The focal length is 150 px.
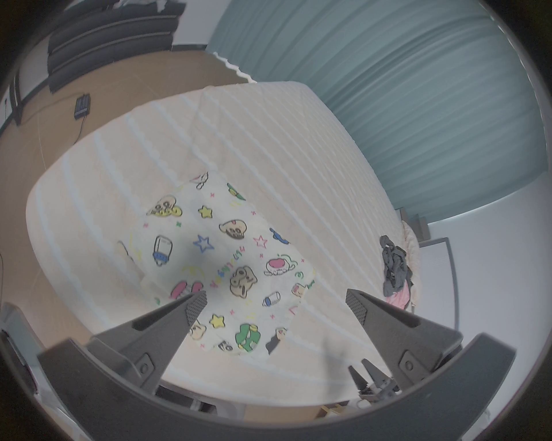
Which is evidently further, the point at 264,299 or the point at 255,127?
the point at 255,127

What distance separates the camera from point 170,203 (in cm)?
18.2

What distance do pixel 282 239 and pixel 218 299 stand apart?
0.488 feet

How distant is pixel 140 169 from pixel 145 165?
0.039ft

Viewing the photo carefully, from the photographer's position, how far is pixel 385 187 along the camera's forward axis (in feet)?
4.50

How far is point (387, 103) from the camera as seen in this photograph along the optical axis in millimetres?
837

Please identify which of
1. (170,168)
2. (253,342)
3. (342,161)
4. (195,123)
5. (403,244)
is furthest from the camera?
(403,244)

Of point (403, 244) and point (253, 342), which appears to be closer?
point (253, 342)

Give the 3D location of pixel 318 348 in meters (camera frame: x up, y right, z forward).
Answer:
(-0.314, 0.106, 0.290)

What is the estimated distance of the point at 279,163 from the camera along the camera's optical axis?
0.39 m

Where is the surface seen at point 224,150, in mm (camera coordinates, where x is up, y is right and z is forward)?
(156, -110, 302)

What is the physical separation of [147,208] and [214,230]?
116 mm

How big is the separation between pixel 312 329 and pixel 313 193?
366 millimetres

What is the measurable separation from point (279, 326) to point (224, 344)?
9.4cm

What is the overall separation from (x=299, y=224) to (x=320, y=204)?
12.7 centimetres

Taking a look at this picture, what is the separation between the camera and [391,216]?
99.8cm

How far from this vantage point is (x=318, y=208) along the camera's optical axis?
16.90 inches

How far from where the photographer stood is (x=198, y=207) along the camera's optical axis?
0.680 feet

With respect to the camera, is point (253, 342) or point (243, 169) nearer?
point (253, 342)

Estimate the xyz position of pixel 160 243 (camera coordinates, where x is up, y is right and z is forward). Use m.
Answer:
(-0.028, -0.143, 0.158)

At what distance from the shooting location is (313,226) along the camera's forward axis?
39.2cm

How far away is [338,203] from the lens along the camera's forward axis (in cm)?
51.2

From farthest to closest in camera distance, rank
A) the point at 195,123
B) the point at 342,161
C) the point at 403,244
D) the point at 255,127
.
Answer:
the point at 403,244
the point at 342,161
the point at 255,127
the point at 195,123
